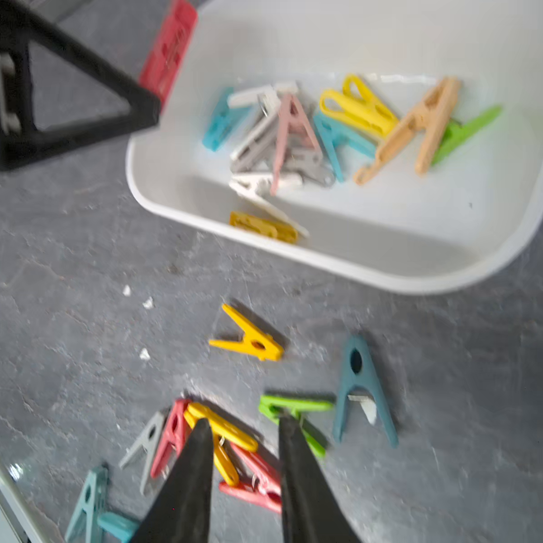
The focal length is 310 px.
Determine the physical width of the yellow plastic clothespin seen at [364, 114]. 2.8 centimetres.
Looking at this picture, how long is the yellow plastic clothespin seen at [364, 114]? 4.4 centimetres.
